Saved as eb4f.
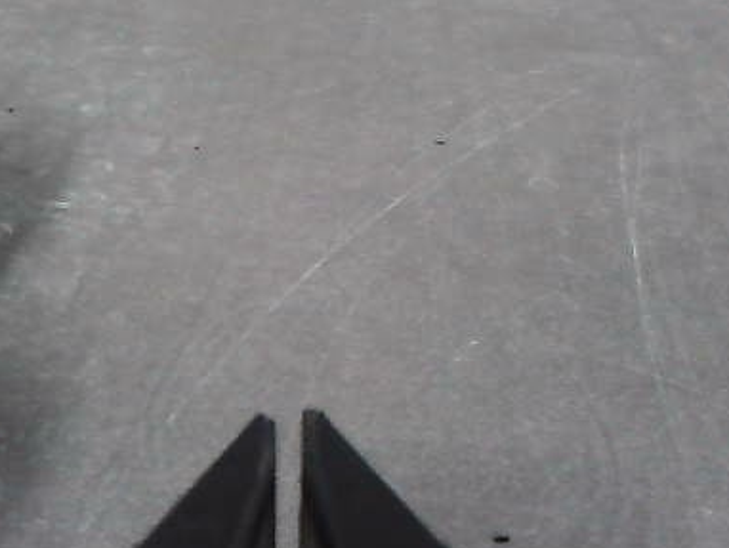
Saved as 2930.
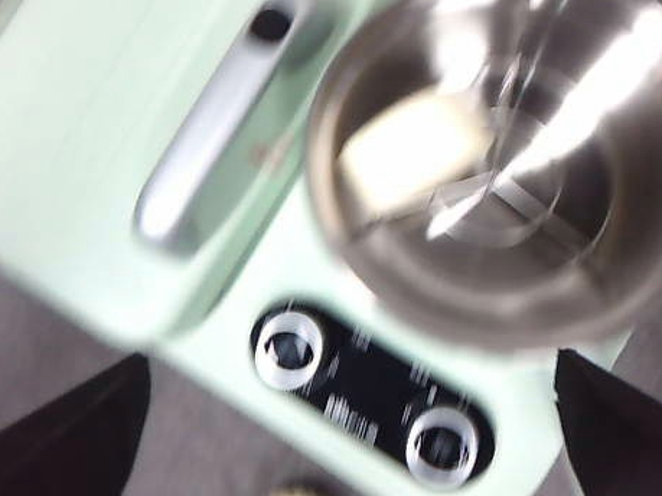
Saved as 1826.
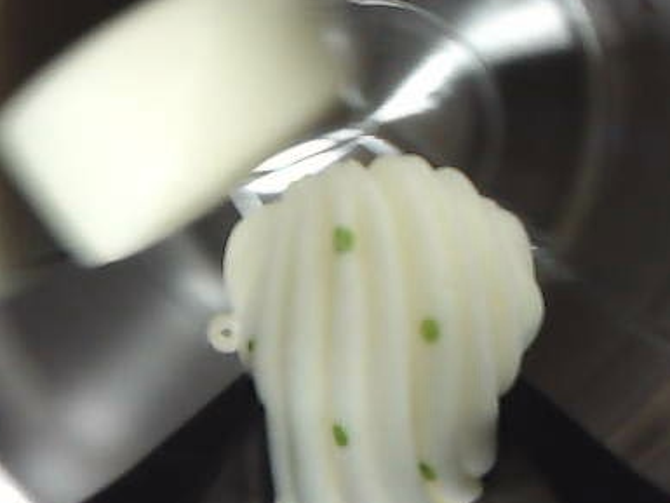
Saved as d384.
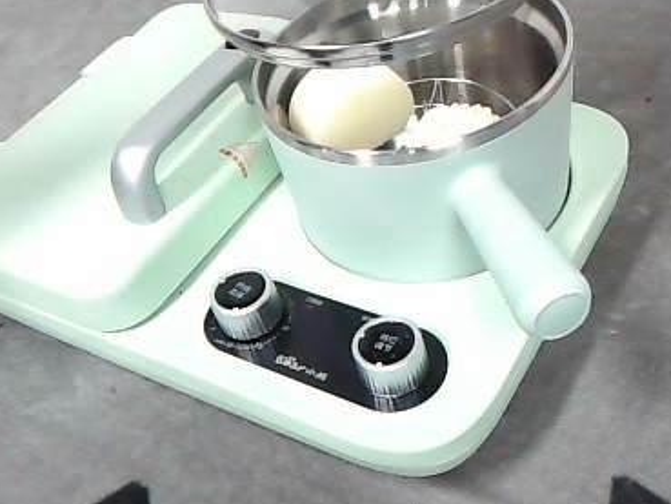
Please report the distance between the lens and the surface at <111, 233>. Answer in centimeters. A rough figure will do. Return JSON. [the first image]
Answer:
{"estimate_cm": 35}
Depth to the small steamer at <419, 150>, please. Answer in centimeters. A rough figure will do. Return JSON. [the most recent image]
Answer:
{"estimate_cm": 36}
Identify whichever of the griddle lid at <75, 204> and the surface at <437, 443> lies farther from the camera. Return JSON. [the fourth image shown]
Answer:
{"estimate": "griddle lid at <75, 204>"}
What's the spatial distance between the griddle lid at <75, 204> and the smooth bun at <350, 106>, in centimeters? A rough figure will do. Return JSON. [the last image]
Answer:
{"estimate_cm": 17}
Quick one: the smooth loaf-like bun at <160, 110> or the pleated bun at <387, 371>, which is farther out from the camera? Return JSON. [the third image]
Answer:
{"estimate": "smooth loaf-like bun"}
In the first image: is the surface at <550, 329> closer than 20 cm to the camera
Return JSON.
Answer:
{"estimate": false}
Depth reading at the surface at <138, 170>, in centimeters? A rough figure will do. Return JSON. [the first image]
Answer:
{"estimate_cm": 40}
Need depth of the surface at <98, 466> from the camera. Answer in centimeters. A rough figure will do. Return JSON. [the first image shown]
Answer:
{"estimate_cm": 26}
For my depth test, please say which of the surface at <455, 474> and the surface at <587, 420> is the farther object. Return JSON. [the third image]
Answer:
{"estimate": "surface at <587, 420>"}
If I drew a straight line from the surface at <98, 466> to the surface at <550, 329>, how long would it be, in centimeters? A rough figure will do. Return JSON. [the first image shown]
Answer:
{"estimate_cm": 17}
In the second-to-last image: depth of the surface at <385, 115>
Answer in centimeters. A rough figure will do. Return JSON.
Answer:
{"estimate_cm": 23}
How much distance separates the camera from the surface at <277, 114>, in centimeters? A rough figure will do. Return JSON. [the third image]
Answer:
{"estimate_cm": 14}
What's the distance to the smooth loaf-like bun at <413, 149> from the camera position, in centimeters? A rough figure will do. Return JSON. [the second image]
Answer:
{"estimate_cm": 25}
